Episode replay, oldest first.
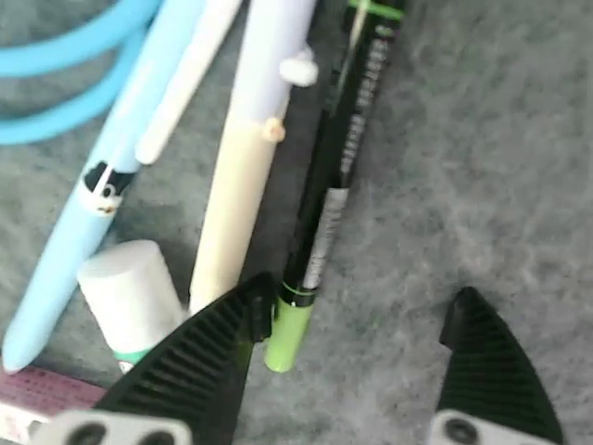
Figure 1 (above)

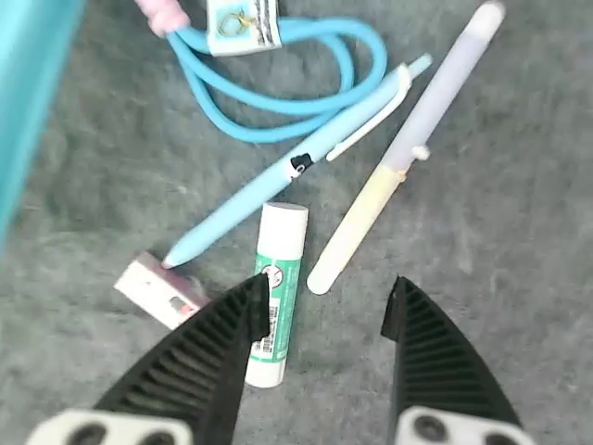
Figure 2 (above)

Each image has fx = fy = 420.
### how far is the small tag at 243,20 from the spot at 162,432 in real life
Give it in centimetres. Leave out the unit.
16.5

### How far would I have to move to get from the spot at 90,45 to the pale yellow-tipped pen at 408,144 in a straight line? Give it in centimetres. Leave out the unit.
15.6

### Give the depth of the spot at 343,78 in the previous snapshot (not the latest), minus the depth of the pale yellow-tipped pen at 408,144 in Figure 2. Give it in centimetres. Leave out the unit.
-9.7

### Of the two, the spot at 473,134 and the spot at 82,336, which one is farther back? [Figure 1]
spot at 82,336

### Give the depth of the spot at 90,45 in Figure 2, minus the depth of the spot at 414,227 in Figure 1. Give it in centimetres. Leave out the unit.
8.1

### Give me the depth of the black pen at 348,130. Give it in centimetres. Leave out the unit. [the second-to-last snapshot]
9.6

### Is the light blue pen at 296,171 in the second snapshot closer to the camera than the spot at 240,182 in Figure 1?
nope

